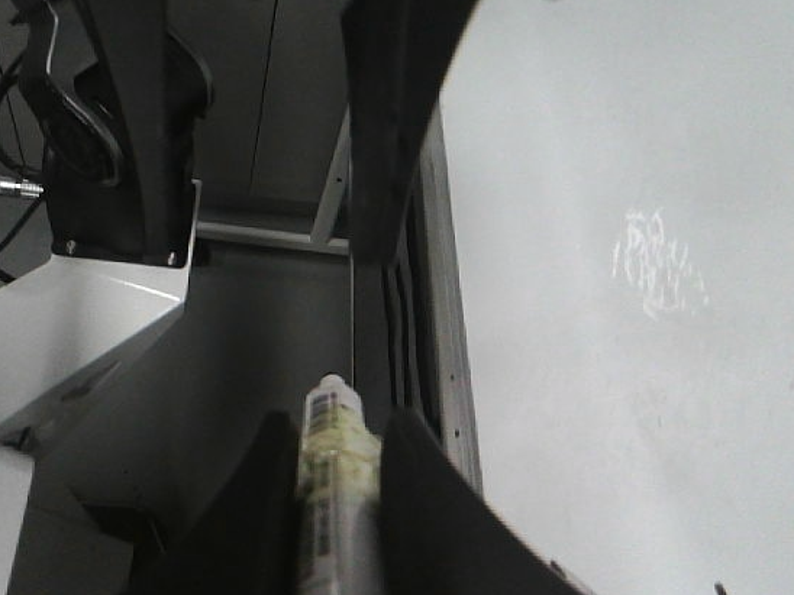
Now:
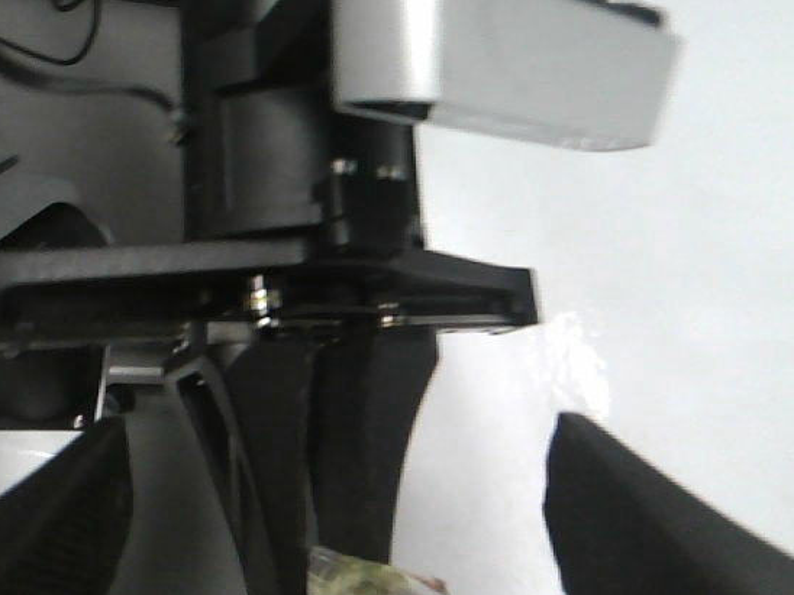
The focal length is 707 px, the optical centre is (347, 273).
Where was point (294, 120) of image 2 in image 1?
moved
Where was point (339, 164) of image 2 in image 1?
moved
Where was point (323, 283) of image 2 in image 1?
moved
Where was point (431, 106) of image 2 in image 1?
moved
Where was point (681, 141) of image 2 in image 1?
out of view
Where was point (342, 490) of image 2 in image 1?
moved
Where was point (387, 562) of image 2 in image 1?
moved
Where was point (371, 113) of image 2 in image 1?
moved
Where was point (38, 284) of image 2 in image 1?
moved
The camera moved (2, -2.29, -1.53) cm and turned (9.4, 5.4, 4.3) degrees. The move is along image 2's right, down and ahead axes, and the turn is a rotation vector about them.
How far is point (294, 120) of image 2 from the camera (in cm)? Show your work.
In image 1: it moved, so can't triangulate
Depth ≈ 16.3 cm
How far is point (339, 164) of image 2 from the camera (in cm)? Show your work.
In image 1: it moved, so can't triangulate
Depth ≈ 15.7 cm
